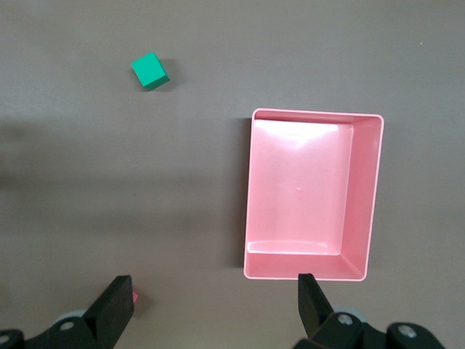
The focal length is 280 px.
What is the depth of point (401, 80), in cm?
58.9
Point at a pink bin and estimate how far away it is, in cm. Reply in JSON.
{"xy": [315, 159], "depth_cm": 60.8}
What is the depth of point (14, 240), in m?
0.616
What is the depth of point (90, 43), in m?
0.561
